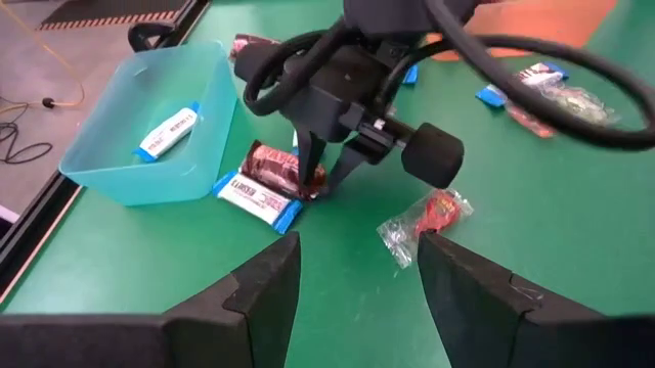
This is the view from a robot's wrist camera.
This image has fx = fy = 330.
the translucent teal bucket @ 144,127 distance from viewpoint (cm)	40
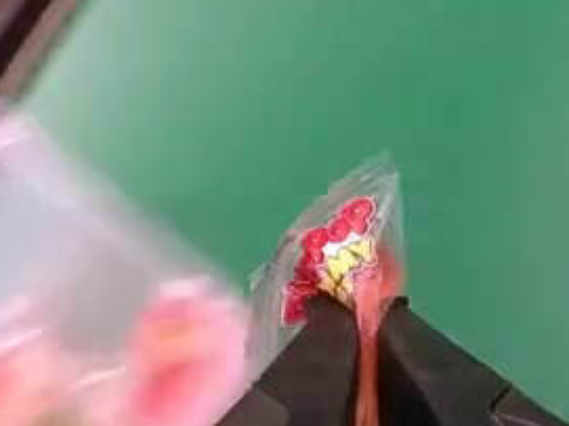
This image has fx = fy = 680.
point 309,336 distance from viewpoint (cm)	9
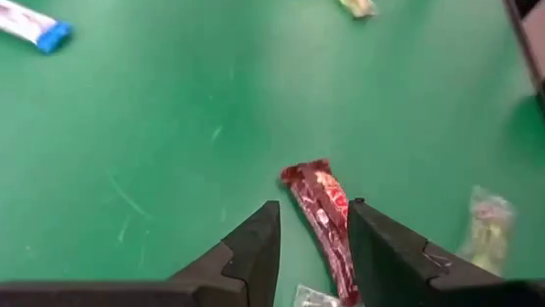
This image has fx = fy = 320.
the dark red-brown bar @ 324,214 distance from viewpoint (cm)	21
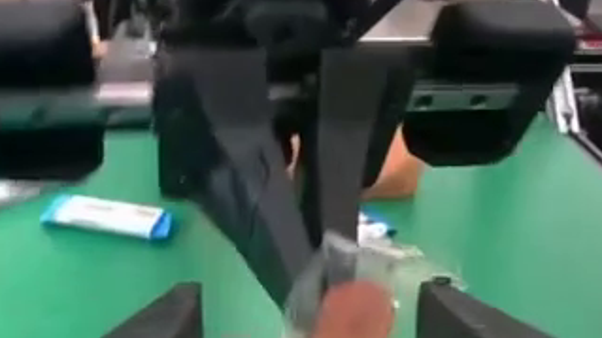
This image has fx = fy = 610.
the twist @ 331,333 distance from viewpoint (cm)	14
